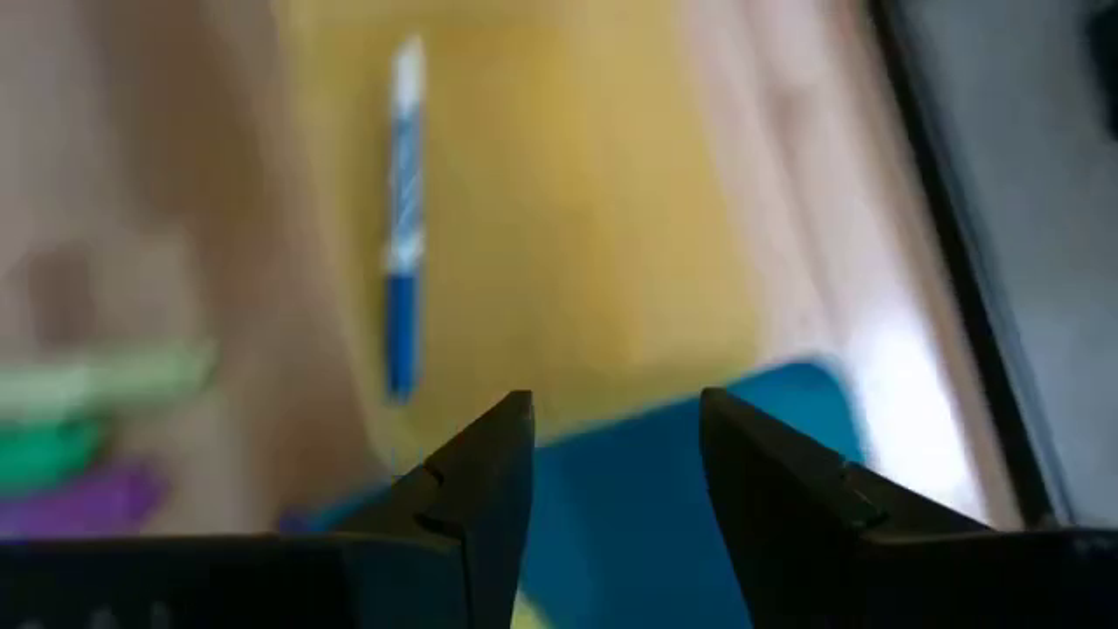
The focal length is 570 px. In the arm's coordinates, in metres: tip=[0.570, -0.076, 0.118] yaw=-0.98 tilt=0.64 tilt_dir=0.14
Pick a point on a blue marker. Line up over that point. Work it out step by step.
Blue marker: pixel (402, 287)
Going straight down, the gripper lands at: (500, 423)
Error right in the picture ~ -0.040 m
Error up in the picture ~ 0.051 m
Picture right, in the arm's axes = (cos(yaw), sin(yaw)) = (cos(-0.98), sin(-0.98)) = (0.557, -0.830)
Picture up, in the arm's axes = (-sin(yaw), cos(yaw)) = (0.830, 0.557)
Move = error right * picture right + error up * picture up = -0.040 * (0.557, -0.830) + 0.051 * (0.830, 0.557) = (0.020, 0.062) m
New position = tip + move = (0.570, -0.076) + (0.020, 0.062) = (0.590, -0.014) m
Length of the move = sqrt(0.020**2 + 0.062**2) = 0.065 m
Lined up before the move (within 0.02 m)? 0.065 >= 0.02, so no
